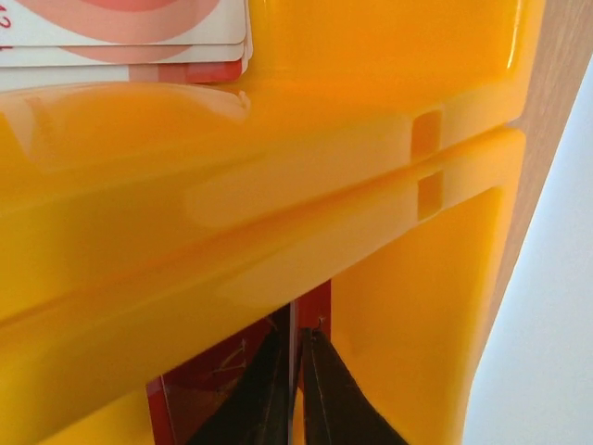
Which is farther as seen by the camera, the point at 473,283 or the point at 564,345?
the point at 564,345

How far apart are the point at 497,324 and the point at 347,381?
38.1cm

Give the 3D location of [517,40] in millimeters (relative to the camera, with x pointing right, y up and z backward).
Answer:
(39, 31, -62)

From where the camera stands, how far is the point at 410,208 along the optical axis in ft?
0.182

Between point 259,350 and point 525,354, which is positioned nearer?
point 259,350

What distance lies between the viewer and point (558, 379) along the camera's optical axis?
0.338 metres

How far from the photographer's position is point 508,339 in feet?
1.215

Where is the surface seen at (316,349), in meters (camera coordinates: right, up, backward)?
(0.005, -0.028, -0.079)

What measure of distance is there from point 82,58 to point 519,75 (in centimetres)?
8.2

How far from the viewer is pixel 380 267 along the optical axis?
10.3cm

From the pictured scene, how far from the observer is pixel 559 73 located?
27.0 centimetres

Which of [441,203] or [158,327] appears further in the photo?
[441,203]

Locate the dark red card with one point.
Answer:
[199, 384]

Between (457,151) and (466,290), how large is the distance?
4.2 cm

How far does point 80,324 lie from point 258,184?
2.0 centimetres

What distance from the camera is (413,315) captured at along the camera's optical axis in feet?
0.336

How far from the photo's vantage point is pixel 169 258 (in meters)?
0.034

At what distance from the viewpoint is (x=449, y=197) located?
0.202 feet
